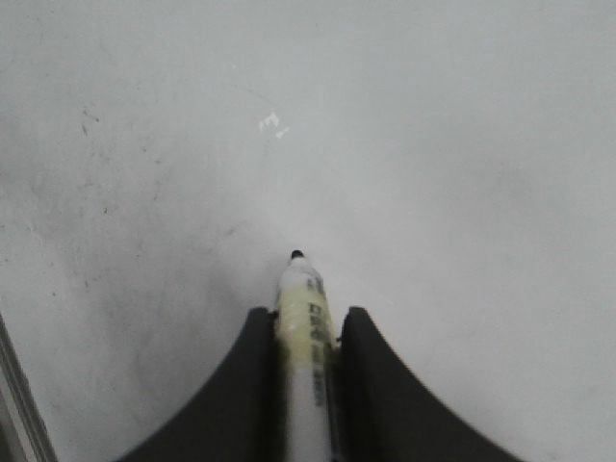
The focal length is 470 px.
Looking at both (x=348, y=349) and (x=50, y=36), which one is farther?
(x=50, y=36)

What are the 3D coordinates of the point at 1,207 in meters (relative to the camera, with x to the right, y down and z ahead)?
(-0.142, -0.006, 0.218)

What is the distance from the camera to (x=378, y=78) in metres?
0.173

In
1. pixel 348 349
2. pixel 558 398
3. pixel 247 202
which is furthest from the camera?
pixel 247 202

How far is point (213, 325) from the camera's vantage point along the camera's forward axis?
18.0 centimetres

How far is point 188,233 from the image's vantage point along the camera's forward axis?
0.612ft

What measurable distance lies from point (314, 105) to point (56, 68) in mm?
123

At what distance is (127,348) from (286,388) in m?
0.118

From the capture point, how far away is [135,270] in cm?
19.3

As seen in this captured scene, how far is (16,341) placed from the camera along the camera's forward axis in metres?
0.210

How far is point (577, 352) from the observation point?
14.8 centimetres

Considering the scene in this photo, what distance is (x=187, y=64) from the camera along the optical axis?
7.55 inches

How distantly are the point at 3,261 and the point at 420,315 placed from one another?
7.30 inches

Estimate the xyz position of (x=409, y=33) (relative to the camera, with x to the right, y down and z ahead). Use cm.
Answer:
(3.6, -6.9, 17.3)

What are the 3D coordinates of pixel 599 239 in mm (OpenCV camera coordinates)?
(91, 6, 151)

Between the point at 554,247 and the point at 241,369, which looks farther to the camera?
the point at 554,247

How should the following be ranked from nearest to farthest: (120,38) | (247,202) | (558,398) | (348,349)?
(348,349) → (558,398) → (247,202) → (120,38)

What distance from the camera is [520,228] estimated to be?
0.157 metres

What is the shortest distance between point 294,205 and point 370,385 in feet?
0.330

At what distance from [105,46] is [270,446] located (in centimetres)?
18.5

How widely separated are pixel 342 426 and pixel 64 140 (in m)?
0.178

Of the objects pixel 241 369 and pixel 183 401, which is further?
pixel 183 401

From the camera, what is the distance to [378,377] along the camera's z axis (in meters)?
0.084
